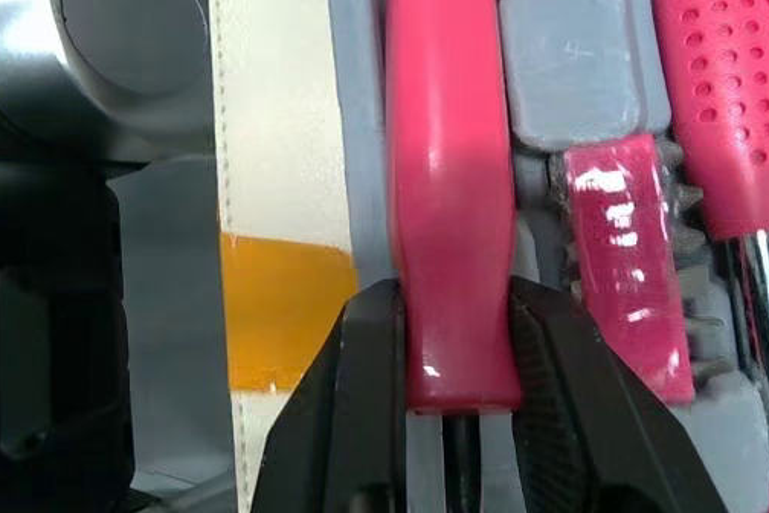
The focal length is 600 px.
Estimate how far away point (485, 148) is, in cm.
9.5
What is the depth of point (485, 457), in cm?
10.5
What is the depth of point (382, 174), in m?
0.11
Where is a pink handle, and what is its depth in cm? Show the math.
Pixel: (437, 107)
Endpoints: (390, 175), (512, 171)
Span in pixels = √((512 − 390)² + (175 − 171)²) = 122 px
True span ≈ 2.0 cm
Distance = focal length × true span / span in pixels = 600 × 2.0 / 122 = 9.8 cm
